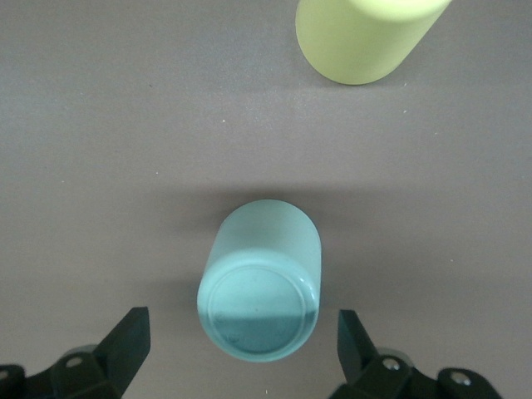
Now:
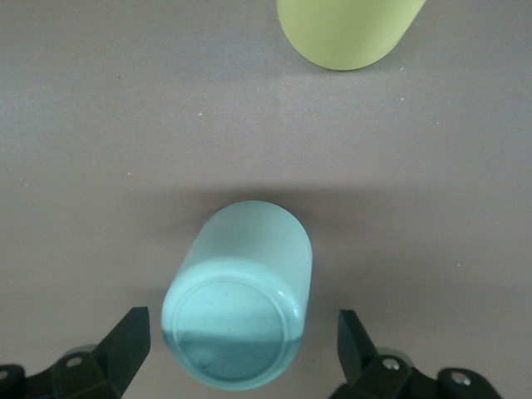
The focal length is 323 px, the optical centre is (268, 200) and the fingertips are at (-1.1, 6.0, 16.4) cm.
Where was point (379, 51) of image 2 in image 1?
[385, 69]
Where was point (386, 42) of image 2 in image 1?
[392, 61]
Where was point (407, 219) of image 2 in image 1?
[407, 219]
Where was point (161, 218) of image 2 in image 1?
[185, 214]
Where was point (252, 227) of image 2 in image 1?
[272, 223]
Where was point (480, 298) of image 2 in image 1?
[471, 291]
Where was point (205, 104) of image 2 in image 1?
[228, 112]
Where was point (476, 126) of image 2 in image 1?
[470, 137]
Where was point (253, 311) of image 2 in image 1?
[277, 294]
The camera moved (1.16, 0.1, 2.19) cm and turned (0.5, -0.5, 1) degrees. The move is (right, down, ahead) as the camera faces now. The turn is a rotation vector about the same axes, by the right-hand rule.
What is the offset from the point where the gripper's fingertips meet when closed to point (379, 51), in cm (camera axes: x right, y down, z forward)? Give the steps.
Match in image 1: (385, 69)
Lens distortion: small
Corrected for the turn = (385, 69) rotated by (-0.5, 0.5, -1) degrees = (385, 70)
Shift in y = 70 − 51 = 19 px
Pixels from centre = 70 − 200 = -130 px
Depth = (focal length × move down − pixels from centre × move ahead) / shift = (323 × 0.1 − (-130) × 2.19) / 19 = (32.3 − (-284.7)) / 19 = 317 / 19 = 16.7 cm
Right of the camera = (x − centre x) × depth / focal length = (379 − 268) × 16.7 / 323 = 5.7 cm
Down from the camera = (y − centre y) × depth / focal length = (51 − 200) × 16.7 / 323 = -7.7 cm
From the fingertips = (right, down, depth) − fingertips = (5.7, -7.7, 16.7) − (-1.1, 6.0, 16.4) = (6.8, -13.7, 0.3) cm
Between the fingers? no
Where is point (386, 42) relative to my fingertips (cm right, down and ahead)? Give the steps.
Match in image 1: (392, 61)
Lens distortion: small
Corrected for the turn = (392, 61) rotated by (-0.5, 0.5, -1) degrees = (392, 62)
Shift in y = 62 − 42 = 20 px
Pixels from centre = 62 − 200 = -138 px
Depth = (focal length × move down − pixels from centre × move ahead) / shift = (323 × 0.1 − (-138) × 2.19) / 20 = (32.3 − (-302.22)) / 20 = 334.52 / 20 = 16.7 cm
Right of the camera ≈ 6.2 cm
Down from the camera ≈ -8.3 cm
From the fingertips = (right, down, depth) − fingertips = (6.2, -8.3, 16.7) − (-1.1, 6.0, 16.4) = (7.3, -14.3, 0.3) cm
Between the fingers? no
